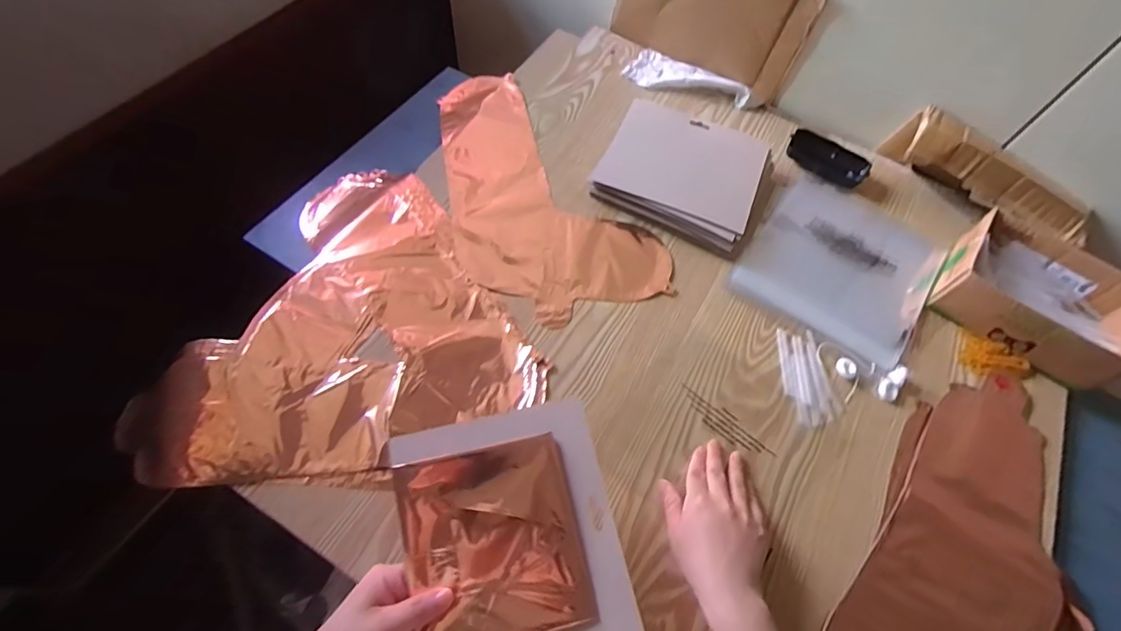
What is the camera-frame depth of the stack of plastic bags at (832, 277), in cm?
63.2
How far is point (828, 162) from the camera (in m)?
0.703
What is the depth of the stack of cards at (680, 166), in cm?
65.6
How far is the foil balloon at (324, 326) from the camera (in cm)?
54.1
